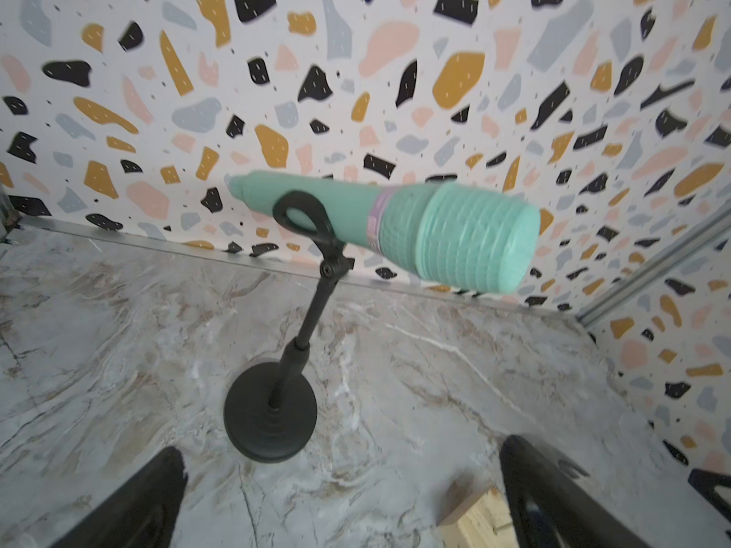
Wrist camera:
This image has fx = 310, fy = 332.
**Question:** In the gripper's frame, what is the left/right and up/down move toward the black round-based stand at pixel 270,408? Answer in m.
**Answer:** 0.071 to the left, then 0.199 down

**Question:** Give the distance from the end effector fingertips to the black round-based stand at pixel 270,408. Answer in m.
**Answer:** 0.293

